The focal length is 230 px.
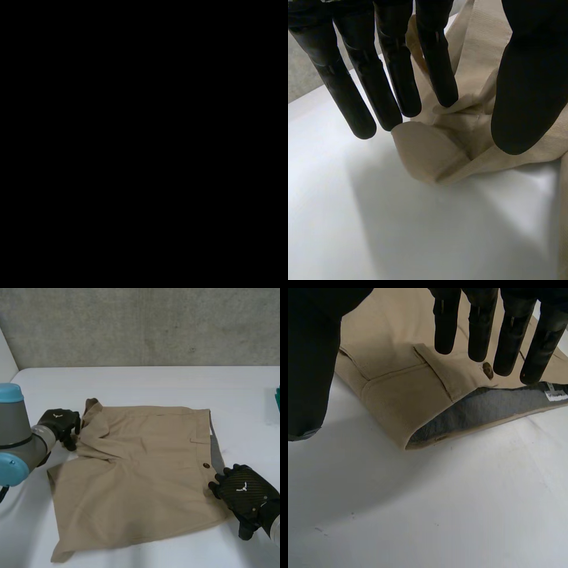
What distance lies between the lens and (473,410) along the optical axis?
0.21m

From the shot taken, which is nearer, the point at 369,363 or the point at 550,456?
the point at 369,363

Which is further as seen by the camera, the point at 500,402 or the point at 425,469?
the point at 500,402

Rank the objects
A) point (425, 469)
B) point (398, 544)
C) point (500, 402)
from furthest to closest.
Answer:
point (500, 402) > point (425, 469) > point (398, 544)

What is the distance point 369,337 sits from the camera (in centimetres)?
17.5

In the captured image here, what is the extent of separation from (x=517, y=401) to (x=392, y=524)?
195 millimetres

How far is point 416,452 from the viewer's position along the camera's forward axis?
160 millimetres

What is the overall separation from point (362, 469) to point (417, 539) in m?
0.05

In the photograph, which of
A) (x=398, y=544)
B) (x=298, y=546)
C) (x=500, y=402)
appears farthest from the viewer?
(x=500, y=402)

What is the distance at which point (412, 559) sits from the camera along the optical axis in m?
0.13

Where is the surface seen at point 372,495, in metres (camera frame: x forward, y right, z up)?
(0.131, -0.031, -0.038)

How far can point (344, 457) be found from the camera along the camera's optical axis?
13.4cm

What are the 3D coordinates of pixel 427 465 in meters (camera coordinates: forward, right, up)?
(0.160, 0.000, -0.026)

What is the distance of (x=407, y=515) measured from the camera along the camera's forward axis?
5.37 inches

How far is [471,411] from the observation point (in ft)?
0.68

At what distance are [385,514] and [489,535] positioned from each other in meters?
0.08

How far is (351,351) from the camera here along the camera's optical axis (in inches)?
6.33

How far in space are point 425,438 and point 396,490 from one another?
0.05 metres

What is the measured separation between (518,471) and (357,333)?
179 millimetres

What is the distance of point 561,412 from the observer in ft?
1.09

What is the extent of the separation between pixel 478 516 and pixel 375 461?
8.3 cm

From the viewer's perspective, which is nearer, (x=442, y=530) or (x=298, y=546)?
(x=298, y=546)

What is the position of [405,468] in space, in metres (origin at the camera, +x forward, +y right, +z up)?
(0.151, -0.014, -0.026)
